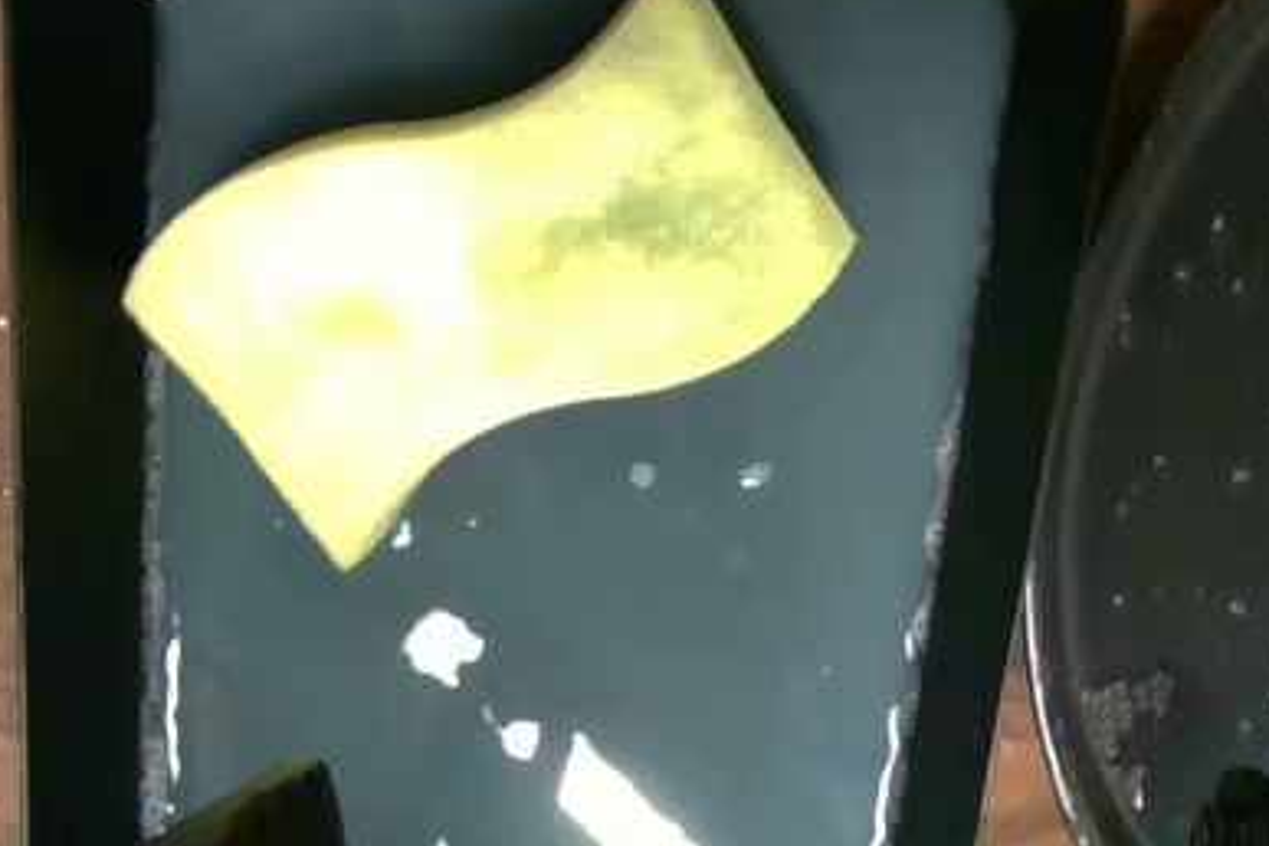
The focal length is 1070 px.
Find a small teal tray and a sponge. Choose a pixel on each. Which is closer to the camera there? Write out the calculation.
Small teal tray: at (995, 345), depth ≈ 22.9 cm
Sponge: at (486, 247), depth ≈ 19.3 cm
Depths: 19.3 < 22.9
Answer: sponge
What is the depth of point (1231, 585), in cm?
25.6
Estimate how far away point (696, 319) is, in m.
0.204
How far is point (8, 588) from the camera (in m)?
0.228
